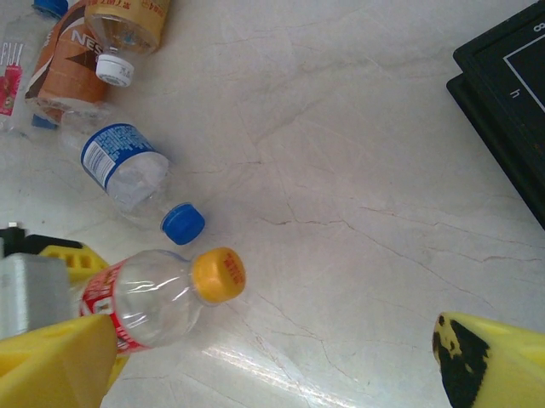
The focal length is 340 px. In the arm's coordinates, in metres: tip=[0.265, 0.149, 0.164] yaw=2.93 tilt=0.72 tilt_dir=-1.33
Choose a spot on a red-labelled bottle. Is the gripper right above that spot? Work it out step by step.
Red-labelled bottle: pixel (149, 301)
Where the gripper would land: (352, 290)
Gap right in the picture ≈ -0.100 m
Gap up in the picture ≈ -0.001 m
Picture right, in the arm's axes = (cos(yaw), sin(yaw)) = (cos(2.93), sin(2.93)) = (-0.978, 0.210)
Picture up, in the arm's axes = (-sin(yaw), cos(yaw)) = (-0.210, -0.978)
Move = gap right · picture right + gap up · picture up = -0.100 · (-0.978, 0.210) + (-0.001) · (-0.210, -0.978) = (0.098, -0.020) m
Target = tip + move = (0.265, 0.149) + (0.098, -0.020) = (0.363, 0.129) m
Length of the move = √(0.098² + (-0.020)²) = 0.100 m
Lined up (within 0.02 m)? 0.100 ≥ 0.02, so no
